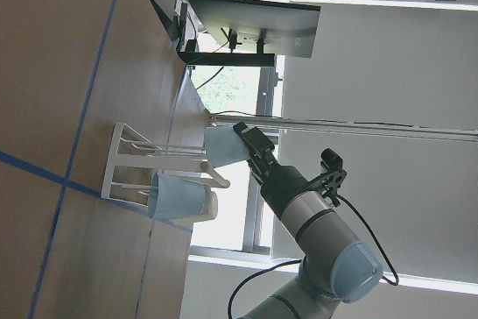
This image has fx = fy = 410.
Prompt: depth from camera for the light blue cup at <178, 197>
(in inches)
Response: 26.3in from the camera.

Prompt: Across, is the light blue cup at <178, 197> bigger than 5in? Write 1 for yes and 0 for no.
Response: 0

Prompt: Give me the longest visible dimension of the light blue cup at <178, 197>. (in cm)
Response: around 10.1cm

